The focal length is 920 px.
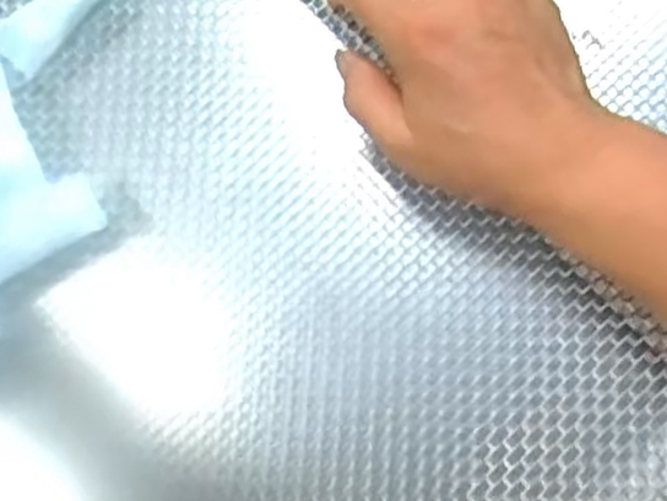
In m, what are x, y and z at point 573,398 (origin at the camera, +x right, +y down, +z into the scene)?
(0.102, 0.063, 0.387)

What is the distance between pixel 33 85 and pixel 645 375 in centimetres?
31.0

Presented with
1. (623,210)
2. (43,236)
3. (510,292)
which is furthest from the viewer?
(43,236)

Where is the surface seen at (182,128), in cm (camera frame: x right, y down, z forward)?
(-7.0, -5.8, 45.3)

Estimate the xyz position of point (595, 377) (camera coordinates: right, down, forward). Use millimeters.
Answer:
(111, 54, 385)

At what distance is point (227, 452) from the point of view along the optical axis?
16.54 inches

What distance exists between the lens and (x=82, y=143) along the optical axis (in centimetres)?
45.6

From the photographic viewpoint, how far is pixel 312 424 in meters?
0.42

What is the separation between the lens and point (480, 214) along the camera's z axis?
0.41 meters

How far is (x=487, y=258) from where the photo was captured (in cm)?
40.5

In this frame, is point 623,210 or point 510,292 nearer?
point 623,210

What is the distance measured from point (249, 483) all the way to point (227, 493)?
0.01m

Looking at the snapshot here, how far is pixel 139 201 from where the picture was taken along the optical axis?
45.2 centimetres

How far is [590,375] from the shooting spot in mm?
386

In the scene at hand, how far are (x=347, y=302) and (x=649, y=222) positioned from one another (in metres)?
0.14

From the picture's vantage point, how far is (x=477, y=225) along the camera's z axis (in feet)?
1.34

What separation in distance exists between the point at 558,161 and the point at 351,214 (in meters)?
0.11

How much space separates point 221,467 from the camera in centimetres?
41.8

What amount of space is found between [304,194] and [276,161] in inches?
0.87

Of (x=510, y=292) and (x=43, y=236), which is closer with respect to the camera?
(x=510, y=292)

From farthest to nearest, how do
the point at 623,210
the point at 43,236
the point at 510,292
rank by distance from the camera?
1. the point at 43,236
2. the point at 510,292
3. the point at 623,210

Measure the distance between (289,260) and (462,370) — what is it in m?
0.09
